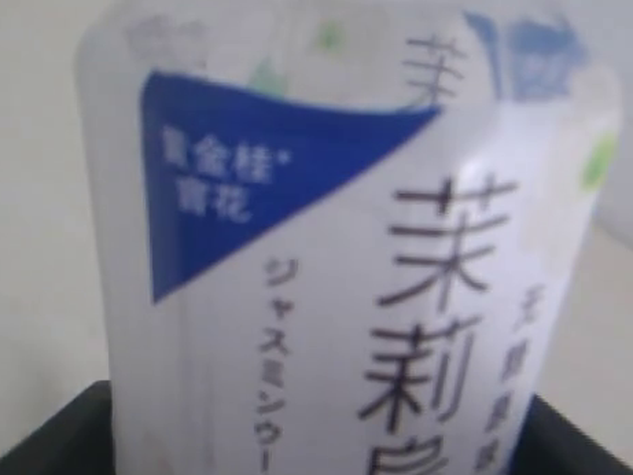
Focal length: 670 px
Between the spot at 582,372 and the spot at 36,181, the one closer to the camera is the spot at 36,181.
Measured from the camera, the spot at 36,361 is 30.1 centimeters away.
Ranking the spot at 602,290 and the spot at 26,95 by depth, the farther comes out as the spot at 602,290.
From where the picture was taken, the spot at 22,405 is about 29.7 centimeters away.
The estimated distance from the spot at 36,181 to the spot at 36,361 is 8.2 centimeters.
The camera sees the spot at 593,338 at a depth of 43.2 centimeters.
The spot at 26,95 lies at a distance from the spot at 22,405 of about 14.1 centimeters.
